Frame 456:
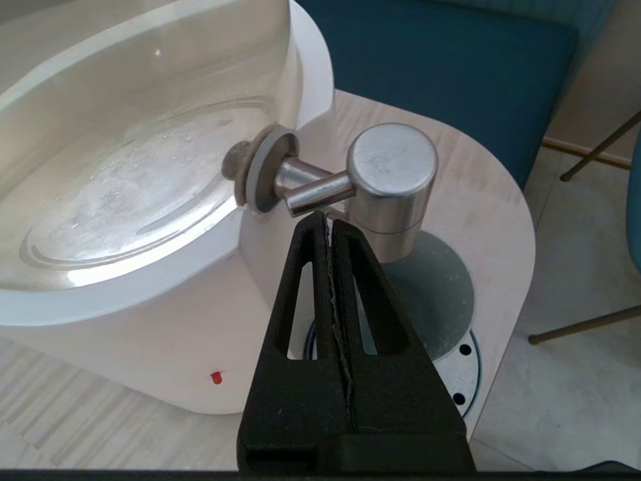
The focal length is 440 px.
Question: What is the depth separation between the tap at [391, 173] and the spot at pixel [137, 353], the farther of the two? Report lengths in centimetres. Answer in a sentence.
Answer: The camera's distance to the spot at pixel [137, 353] is greater than its distance to the tap at [391, 173] by 6.8cm.

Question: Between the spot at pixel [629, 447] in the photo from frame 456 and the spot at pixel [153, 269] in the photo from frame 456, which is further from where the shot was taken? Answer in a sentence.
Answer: Seen from the camera, of the spot at pixel [153, 269] in the photo from frame 456 and the spot at pixel [629, 447] in the photo from frame 456 the further one is the spot at pixel [629, 447] in the photo from frame 456.

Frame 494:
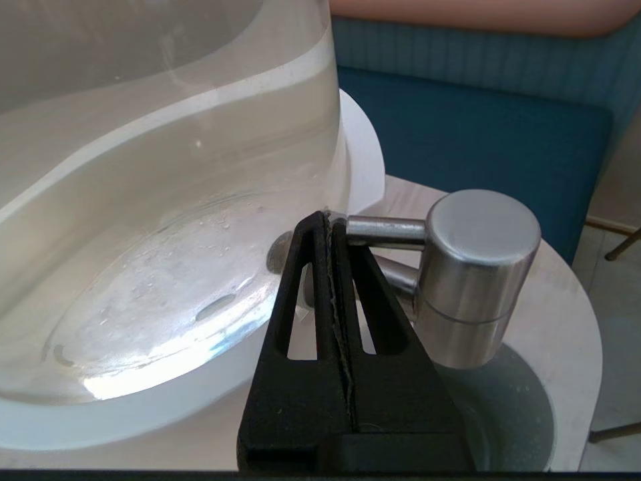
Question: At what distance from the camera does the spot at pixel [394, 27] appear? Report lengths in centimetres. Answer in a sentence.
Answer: The camera depth at the spot at pixel [394, 27] is 107.1cm.

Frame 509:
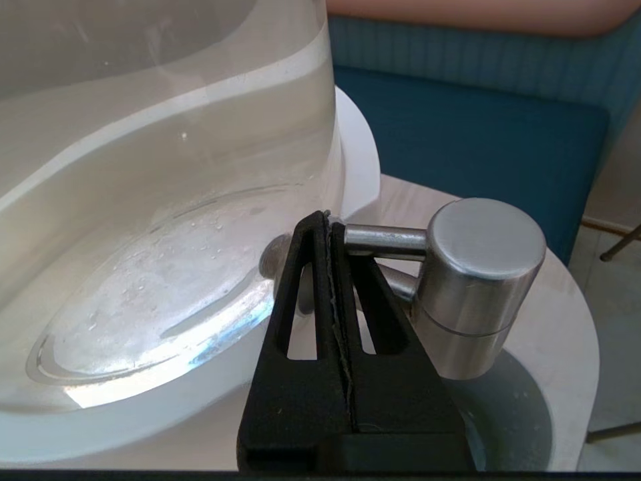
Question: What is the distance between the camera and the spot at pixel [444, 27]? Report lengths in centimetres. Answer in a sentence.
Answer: The estimated depth of the spot at pixel [444, 27] from the camera is 101.2cm.

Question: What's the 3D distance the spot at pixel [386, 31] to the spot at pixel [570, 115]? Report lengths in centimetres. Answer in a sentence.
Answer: Measured in 3D, the distance from the spot at pixel [386, 31] to the spot at pixel [570, 115] is 46.0cm.

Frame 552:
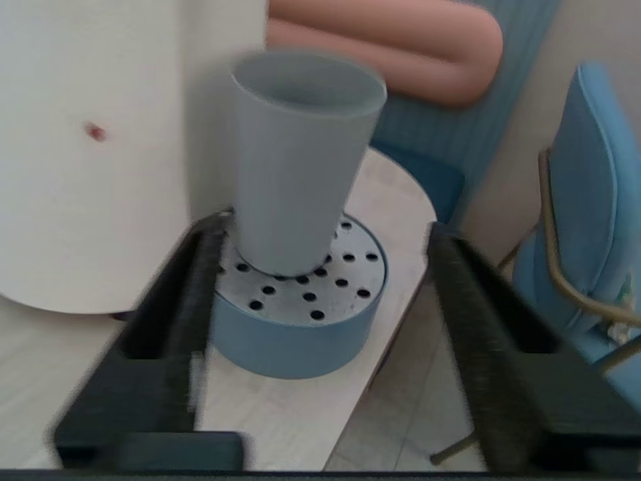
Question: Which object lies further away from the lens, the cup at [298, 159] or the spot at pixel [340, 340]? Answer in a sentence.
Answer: Looking at the cup at [298, 159] and the spot at pixel [340, 340], the one further back is the spot at pixel [340, 340].

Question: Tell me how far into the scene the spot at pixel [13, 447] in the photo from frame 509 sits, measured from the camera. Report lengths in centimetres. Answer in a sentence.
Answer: From where the picture was taken, the spot at pixel [13, 447] in the photo from frame 509 is about 11.3cm away.

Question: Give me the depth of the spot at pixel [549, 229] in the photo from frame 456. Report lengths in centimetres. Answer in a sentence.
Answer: The camera sees the spot at pixel [549, 229] in the photo from frame 456 at a depth of 119.3cm.

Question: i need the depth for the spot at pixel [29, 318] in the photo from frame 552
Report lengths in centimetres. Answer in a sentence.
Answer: The image puts the spot at pixel [29, 318] in the photo from frame 552 at a depth of 28.0cm.

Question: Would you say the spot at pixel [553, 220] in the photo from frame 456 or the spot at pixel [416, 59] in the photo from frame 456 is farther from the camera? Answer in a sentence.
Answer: Comparing how far the spot at pixel [553, 220] in the photo from frame 456 and the spot at pixel [416, 59] in the photo from frame 456 are from the camera, the farther is the spot at pixel [553, 220] in the photo from frame 456.

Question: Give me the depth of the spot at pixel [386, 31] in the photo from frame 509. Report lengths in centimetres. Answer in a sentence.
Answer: Relative to the camera, the spot at pixel [386, 31] in the photo from frame 509 sits at a depth of 107.8cm.

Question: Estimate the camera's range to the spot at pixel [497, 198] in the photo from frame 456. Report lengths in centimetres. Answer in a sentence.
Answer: Along the camera's viewing axis, the spot at pixel [497, 198] in the photo from frame 456 is 43.3cm out.

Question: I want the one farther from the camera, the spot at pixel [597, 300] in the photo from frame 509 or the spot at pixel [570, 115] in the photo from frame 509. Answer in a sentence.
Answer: Of the pair the spot at pixel [597, 300] in the photo from frame 509 and the spot at pixel [570, 115] in the photo from frame 509, the one farther out is the spot at pixel [597, 300] in the photo from frame 509.

